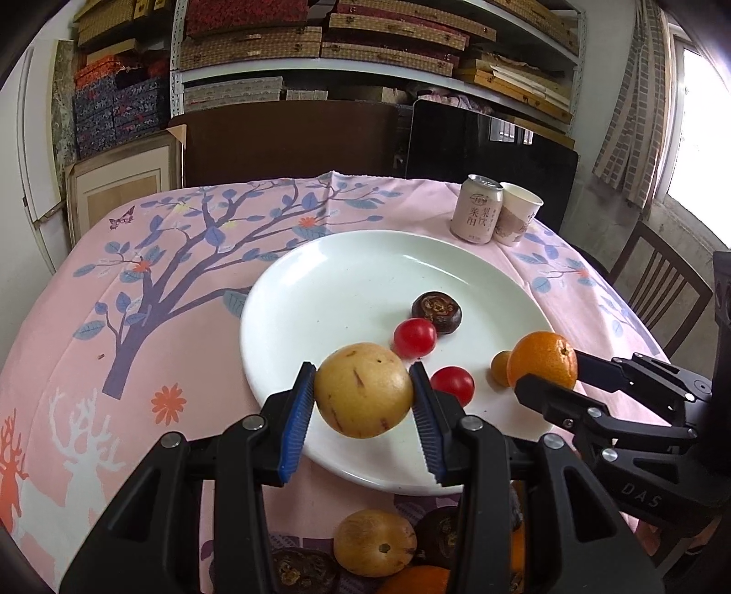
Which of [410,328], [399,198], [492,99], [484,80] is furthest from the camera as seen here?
[492,99]

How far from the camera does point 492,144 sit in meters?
0.940

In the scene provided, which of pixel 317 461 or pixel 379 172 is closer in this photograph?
pixel 317 461

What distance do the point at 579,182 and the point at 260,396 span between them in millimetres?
1742

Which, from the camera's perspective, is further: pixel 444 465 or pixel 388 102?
pixel 388 102

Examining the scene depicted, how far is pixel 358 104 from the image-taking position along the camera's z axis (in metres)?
0.864

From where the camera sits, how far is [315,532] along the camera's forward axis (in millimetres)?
115

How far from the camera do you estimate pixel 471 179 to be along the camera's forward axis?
0.341 metres

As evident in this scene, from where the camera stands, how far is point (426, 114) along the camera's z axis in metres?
0.850

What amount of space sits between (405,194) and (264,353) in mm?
401

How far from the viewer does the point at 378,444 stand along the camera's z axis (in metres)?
0.153

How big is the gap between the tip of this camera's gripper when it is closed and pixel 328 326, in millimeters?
99

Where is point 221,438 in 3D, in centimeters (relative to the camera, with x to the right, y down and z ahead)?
(-4.0, 4.0, 6.7)

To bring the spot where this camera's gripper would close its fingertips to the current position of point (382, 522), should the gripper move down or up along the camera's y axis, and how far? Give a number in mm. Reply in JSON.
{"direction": "down", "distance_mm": 70}

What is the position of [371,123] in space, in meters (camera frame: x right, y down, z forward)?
(0.037, -0.674, 0.916)

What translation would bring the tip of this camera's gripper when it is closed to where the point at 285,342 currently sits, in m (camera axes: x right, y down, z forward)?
(-0.055, -0.005, 0.067)

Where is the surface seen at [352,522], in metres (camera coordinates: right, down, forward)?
(-0.004, 0.104, 0.102)

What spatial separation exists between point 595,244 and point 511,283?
1435 millimetres

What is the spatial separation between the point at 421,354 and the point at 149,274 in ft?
0.987

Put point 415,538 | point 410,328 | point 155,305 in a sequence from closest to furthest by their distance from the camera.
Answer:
point 415,538 → point 410,328 → point 155,305

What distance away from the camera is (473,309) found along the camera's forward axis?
0.852 feet

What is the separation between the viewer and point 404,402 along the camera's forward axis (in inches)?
4.01

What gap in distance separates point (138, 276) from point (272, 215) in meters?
0.204

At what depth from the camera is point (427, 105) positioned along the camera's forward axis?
32.58 inches

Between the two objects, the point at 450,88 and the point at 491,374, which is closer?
the point at 491,374

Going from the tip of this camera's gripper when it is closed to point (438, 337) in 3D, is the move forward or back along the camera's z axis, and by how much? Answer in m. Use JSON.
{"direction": "forward", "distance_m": 0.098}

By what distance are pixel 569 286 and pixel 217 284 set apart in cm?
43.6
